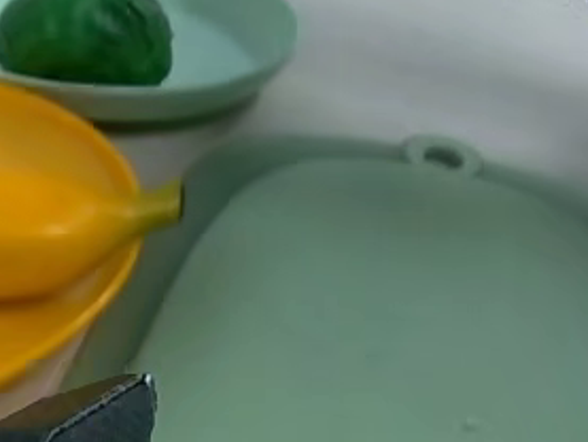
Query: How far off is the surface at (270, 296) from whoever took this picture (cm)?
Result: 27.5 cm
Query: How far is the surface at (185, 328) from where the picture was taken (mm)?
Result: 255 mm
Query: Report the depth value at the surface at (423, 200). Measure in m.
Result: 0.344 m
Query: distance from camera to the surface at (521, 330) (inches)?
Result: 10.9 in
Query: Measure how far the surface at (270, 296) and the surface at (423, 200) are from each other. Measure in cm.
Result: 9.8 cm
